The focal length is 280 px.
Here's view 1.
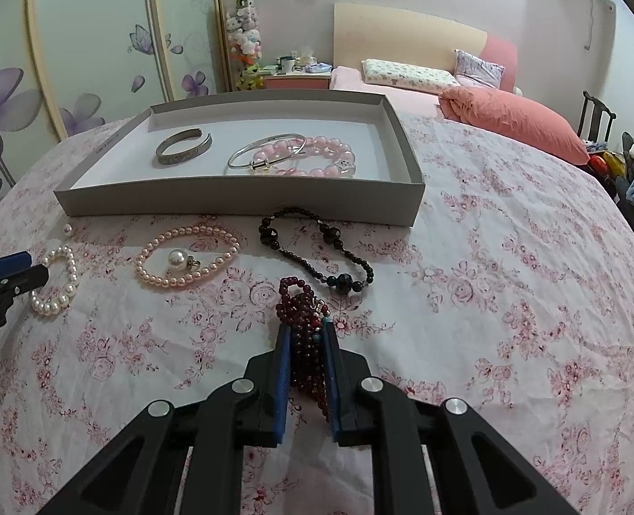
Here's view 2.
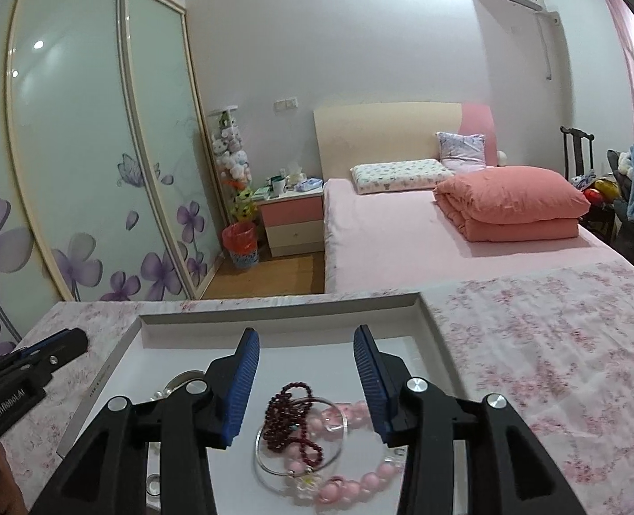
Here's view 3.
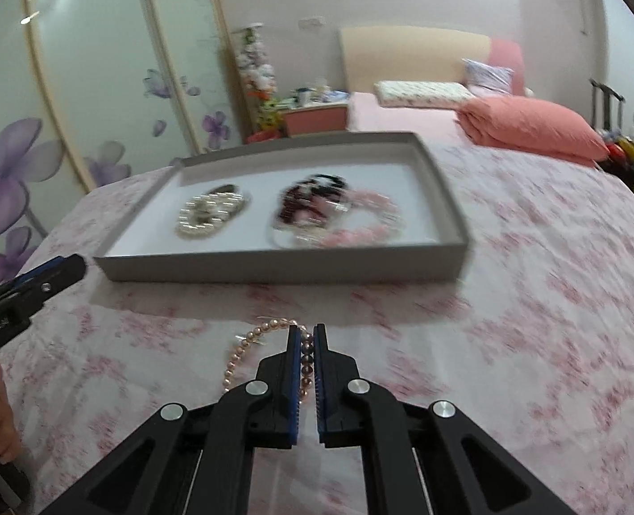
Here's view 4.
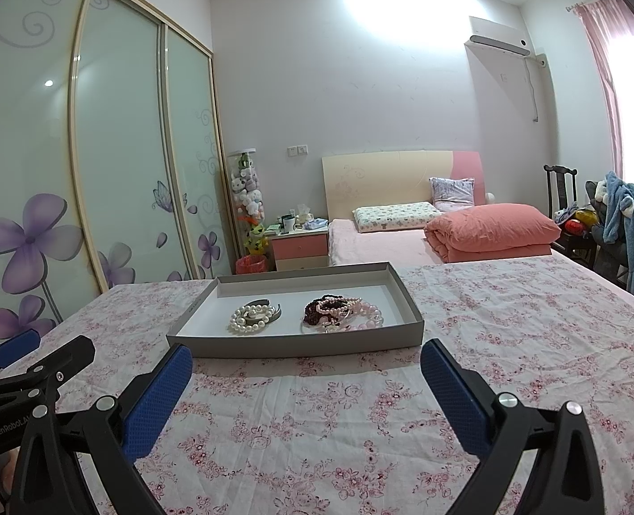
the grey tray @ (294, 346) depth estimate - 305 millimetres
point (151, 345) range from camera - 350 millimetres
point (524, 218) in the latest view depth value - 1117 millimetres
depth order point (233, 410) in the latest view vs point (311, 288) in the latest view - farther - point (311, 288) in the latest view
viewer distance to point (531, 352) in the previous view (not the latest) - 123 millimetres
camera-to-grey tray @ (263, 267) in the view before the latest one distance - 183 millimetres
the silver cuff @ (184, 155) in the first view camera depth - 237 millimetres
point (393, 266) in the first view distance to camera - 158 millimetres
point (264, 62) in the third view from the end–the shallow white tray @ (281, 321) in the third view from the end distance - 2157 millimetres
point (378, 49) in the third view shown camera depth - 1570 millimetres
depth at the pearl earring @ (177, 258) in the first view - 149 millimetres
